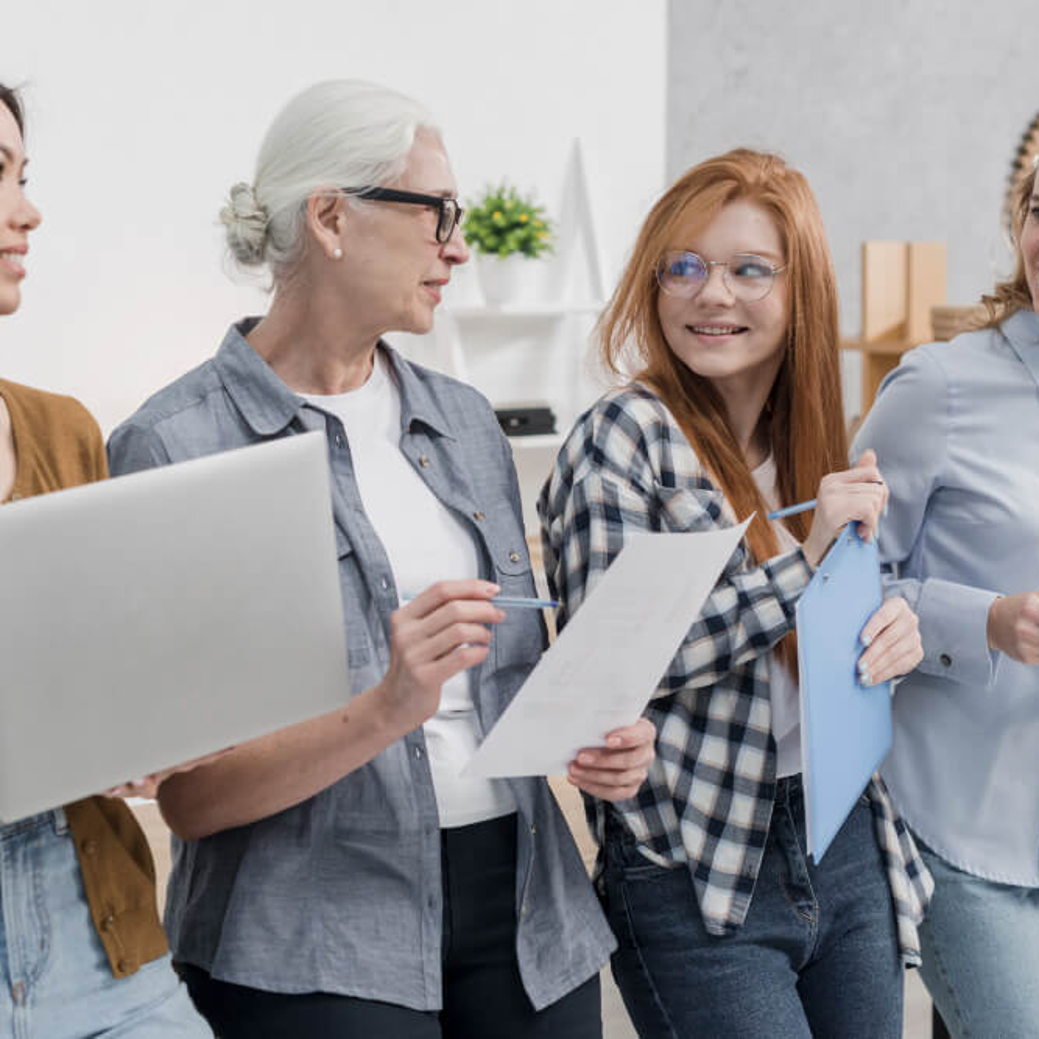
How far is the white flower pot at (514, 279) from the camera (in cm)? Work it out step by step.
Edge pixels: (475, 274), (546, 274)
True size ~ 18.1 cm
Size in the image = 546 - 475 = 71 px
Focal length ~ 1570 px
Distance from the camera = focal length * true size / size in the image = 1570 * 18.1 / 71 = 400.2 cm
